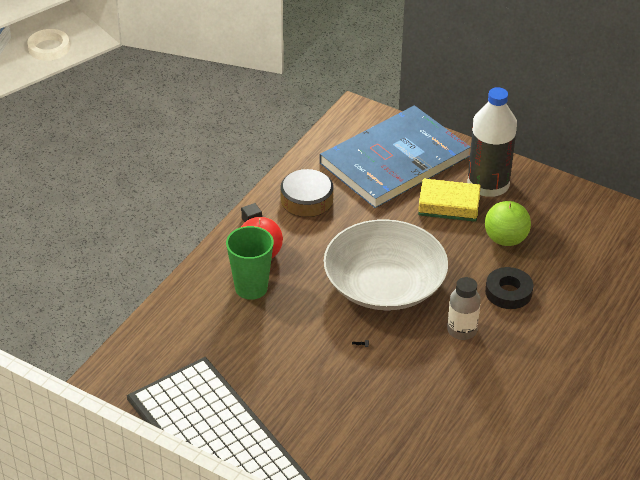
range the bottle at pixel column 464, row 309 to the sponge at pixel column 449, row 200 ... 0.28m
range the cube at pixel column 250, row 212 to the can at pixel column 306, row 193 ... 0.10m
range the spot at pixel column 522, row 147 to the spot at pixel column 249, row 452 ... 1.02m
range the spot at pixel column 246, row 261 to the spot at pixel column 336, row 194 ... 0.30m
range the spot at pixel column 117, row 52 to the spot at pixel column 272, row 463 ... 2.13m
